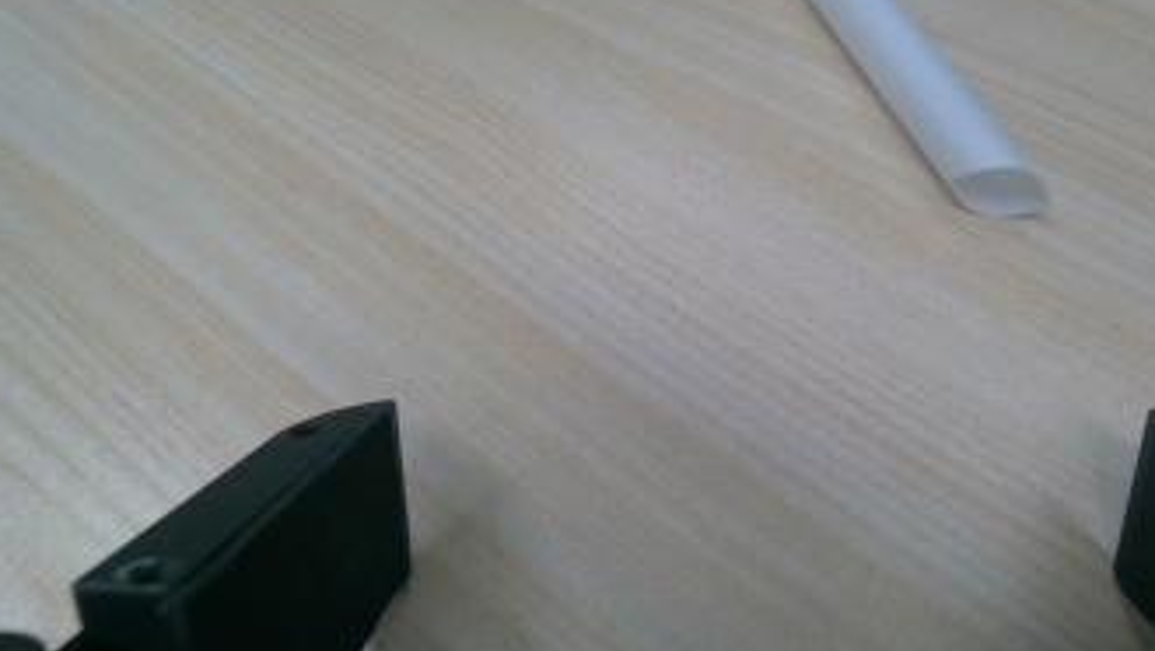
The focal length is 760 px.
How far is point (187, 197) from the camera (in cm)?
12.6
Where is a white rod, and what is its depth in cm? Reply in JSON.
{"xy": [950, 124], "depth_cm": 12.4}
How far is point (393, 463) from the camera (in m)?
0.079
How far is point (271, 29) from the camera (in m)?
0.145
